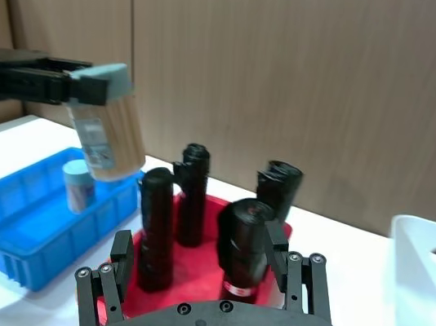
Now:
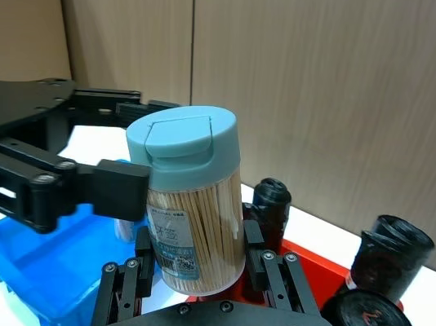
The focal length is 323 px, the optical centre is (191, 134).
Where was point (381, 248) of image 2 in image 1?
[271, 180]
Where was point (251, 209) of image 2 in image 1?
[180, 166]
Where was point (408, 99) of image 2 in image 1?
[296, 84]
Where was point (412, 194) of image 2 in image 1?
[306, 157]
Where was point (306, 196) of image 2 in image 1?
[231, 169]
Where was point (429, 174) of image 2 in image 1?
[315, 140]
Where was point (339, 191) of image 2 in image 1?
[255, 162]
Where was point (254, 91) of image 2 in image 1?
[185, 84]
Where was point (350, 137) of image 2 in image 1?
[260, 117]
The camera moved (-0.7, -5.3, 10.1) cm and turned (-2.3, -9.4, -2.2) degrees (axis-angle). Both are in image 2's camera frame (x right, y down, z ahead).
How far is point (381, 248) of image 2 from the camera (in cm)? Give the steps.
Same point in image 1: (271, 180)
Lens distortion: small
With the camera's turn undone = (271, 180) rotated by (2.3, 9.4, 2.2) degrees = (328, 173)
Parallax in y = 173 - 248 = -75 px
Pixels from centre = 173 - 134 = 39 px
Depth = (focal length × move down - pixels from centre × move ahead) / parallax = (323 × (-5.3) - 39 × 10.1) / (-75) = (-1711.9 - 393.9) / (-75) = -2105.8 / (-75) = 28.1 cm
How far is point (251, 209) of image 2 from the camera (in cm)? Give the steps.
Same point in image 1: (180, 166)
Lens distortion: small
With the camera's turn undone = (180, 166) rotated by (2.3, 9.4, 2.2) degrees = (232, 154)
Parallax in y = 154 - 209 = -55 px
Pixels from centre = 154 - 134 = 20 px
Depth = (focal length × move down - pixels from centre × move ahead) / parallax = (323 × (-5.3) - 20 × 10.1) / (-55) = (-1711.9 - 202) / (-55) = -1913.9 / (-55) = 34.8 cm
